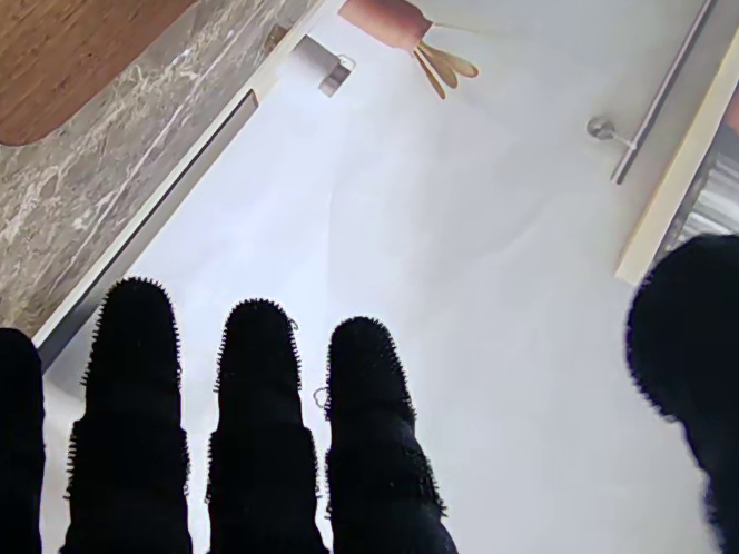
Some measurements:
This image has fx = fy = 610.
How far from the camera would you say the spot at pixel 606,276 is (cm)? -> 69.0 centimeters.
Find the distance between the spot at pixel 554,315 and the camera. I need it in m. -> 0.670 meters.
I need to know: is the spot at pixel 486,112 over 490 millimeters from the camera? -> Yes.
